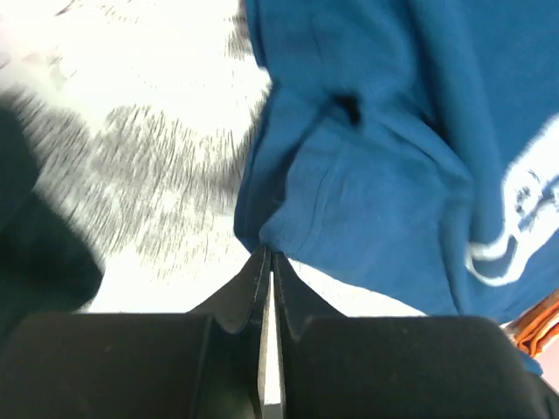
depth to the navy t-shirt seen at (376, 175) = 19.5cm.
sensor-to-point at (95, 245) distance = 15.9cm.
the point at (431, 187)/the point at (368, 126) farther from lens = The point at (431, 187).
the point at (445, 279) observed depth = 31.9cm.
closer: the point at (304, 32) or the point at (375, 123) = The point at (304, 32).
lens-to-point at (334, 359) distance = 3.1cm.
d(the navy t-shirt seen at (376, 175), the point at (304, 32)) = 9.1cm.
